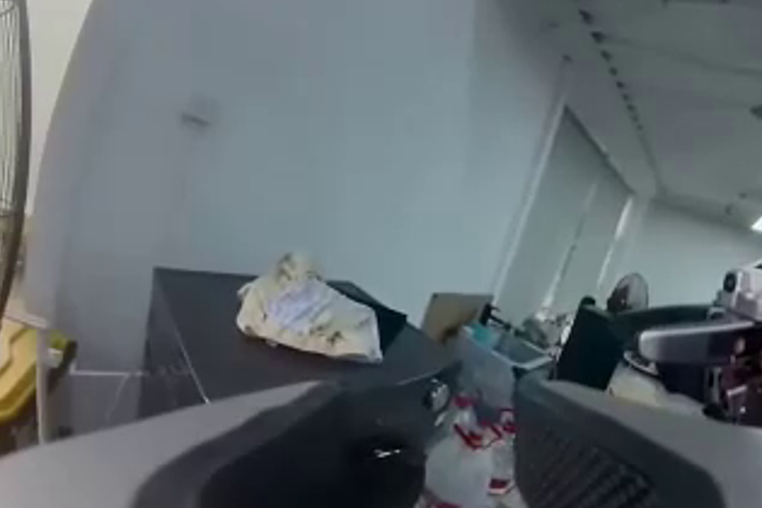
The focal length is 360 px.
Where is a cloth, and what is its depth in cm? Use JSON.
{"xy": [296, 308], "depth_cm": 69.8}
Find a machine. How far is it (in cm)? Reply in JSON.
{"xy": [216, 332], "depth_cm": 59.2}
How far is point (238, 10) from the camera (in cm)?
91.6
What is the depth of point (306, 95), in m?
1.15
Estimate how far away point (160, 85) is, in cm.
83.2
